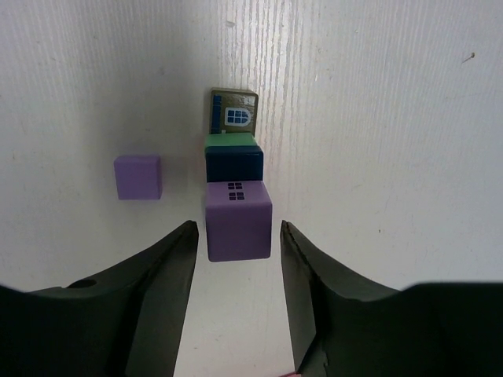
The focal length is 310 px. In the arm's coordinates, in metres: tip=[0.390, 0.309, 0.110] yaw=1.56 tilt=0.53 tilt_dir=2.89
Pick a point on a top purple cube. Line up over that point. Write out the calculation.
Top purple cube: pixel (237, 221)
Where the gripper would land: (238, 227)
Error right in the image ≈ -0.001 m
Error up in the image ≈ 0.008 m
Image right, in the arm's axes = (cos(yaw), sin(yaw)) = (cos(1.56), sin(1.56)) = (0.011, 1.000)
Image up, in the arm's axes = (-sin(yaw), cos(yaw)) = (-1.000, 0.011)
Move = error right * image right + error up * image up = -0.001 * (0.011, 1.000) + 0.008 * (-1.000, 0.011) = (-0.008, -0.001) m
New position = tip + move = (0.390, 0.309) + (-0.008, -0.001) = (0.382, 0.308) m
Length of the move = sqrt((-0.008)^2 + (-0.001)^2) = 0.008 m
Lined up before moving (within 0.02 m)? 0.008 < 0.02, so yes
